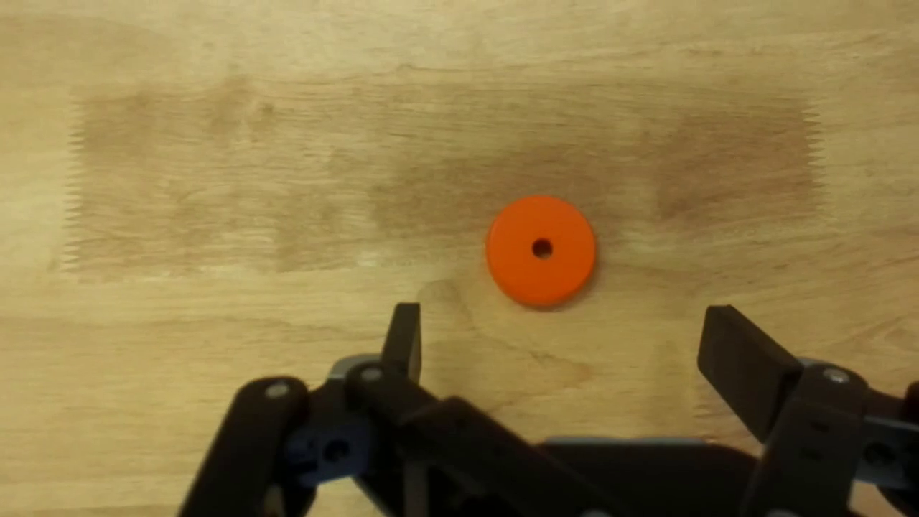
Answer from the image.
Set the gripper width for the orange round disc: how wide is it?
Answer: 3.6 cm
